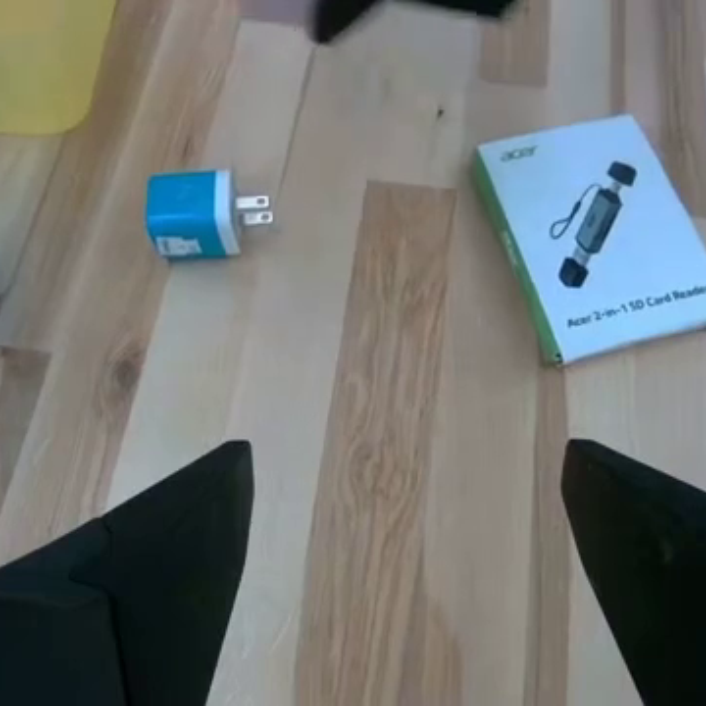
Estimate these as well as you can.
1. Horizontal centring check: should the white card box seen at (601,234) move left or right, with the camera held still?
Left.
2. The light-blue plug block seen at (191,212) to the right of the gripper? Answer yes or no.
No.
